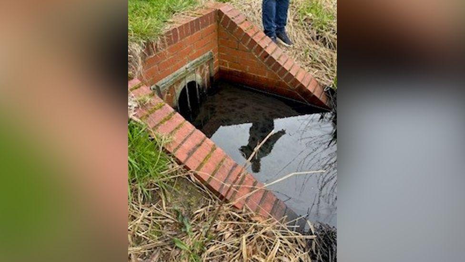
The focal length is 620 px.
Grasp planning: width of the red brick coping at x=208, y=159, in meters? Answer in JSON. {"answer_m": 0.204}
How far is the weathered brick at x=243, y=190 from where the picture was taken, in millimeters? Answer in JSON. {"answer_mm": 3469}
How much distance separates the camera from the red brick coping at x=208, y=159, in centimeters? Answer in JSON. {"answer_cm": 352.2}
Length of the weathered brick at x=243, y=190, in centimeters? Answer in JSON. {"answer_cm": 20.1}
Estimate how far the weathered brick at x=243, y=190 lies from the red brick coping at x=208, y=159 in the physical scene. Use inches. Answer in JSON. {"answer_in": 10.5}
